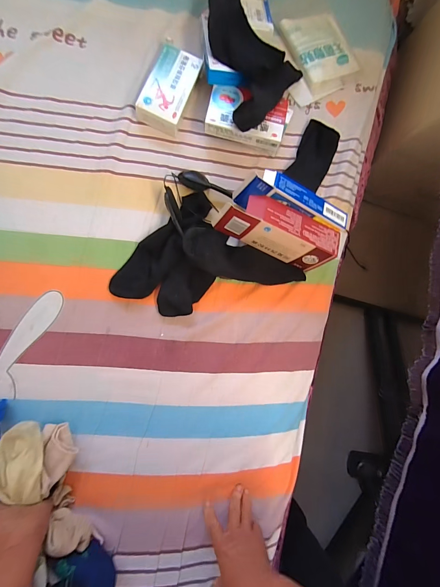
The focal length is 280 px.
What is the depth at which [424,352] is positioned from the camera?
0.534 meters

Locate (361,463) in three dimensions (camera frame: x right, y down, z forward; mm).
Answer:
(422, 505, 828)

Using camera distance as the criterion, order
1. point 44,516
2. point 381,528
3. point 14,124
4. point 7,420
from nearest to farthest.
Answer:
1. point 44,516
2. point 7,420
3. point 14,124
4. point 381,528

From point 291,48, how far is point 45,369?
70.3cm

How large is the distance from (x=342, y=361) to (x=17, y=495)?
2.995ft

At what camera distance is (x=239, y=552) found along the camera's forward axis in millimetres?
352

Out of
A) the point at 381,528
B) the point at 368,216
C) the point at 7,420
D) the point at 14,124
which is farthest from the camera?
the point at 368,216

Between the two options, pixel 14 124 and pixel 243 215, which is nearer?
pixel 243 215

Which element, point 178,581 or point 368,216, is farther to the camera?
point 368,216

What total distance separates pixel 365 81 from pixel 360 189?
0.664ft

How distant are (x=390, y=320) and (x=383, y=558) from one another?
585 millimetres

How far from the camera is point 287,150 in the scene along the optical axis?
51.2cm

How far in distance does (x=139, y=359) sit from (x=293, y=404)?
268mm

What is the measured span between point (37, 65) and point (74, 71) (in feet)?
0.190

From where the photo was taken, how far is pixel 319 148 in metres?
0.499

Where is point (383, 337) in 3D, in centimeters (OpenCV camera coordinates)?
(49.5, 13.2, 84.3)

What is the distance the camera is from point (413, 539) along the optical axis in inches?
18.64

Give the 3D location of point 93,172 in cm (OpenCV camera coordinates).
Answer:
(-21.0, -20.1, 46.2)

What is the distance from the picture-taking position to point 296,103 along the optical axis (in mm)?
521

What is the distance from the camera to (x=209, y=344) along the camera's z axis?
1.499 ft

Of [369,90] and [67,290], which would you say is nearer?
[67,290]

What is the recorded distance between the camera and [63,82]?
47.6 centimetres

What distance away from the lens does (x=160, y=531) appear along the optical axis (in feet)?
1.375
